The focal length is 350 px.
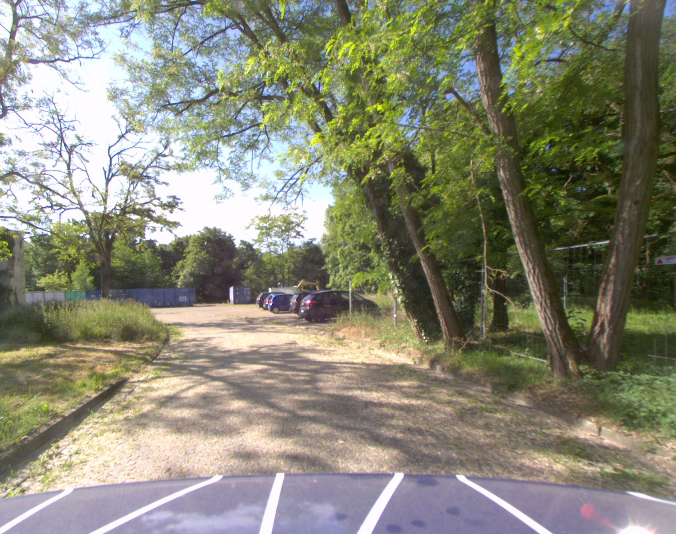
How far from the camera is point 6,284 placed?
16598 mm

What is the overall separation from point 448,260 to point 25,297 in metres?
23.9

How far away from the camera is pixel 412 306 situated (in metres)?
8.35

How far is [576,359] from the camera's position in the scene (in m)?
4.88

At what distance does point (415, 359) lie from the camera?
26.3 ft

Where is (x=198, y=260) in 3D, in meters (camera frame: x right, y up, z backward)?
(-24.46, 1.16, -58.88)

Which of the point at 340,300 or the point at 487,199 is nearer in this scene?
the point at 487,199

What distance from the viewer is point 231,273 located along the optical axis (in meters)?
60.7

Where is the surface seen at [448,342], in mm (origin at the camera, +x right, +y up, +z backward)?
(2054, -1475, -7092)

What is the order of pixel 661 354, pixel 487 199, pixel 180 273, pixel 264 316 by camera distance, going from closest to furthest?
pixel 487 199
pixel 661 354
pixel 264 316
pixel 180 273

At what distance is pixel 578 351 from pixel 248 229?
1127 centimetres

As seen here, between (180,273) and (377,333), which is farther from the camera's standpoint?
(180,273)

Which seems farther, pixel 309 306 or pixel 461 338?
pixel 309 306

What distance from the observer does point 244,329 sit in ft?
53.2

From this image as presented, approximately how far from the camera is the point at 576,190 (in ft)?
27.7

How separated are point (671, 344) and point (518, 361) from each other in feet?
17.9

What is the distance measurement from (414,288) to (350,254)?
3527 centimetres

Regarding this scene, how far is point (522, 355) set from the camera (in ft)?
23.4

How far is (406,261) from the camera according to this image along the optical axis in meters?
8.76

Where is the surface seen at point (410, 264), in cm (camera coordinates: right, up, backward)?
(165, 3, -878)

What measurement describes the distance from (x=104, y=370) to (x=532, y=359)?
8869 mm

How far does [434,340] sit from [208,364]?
5.32 meters

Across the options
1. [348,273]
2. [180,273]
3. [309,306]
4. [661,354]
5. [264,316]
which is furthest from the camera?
[180,273]
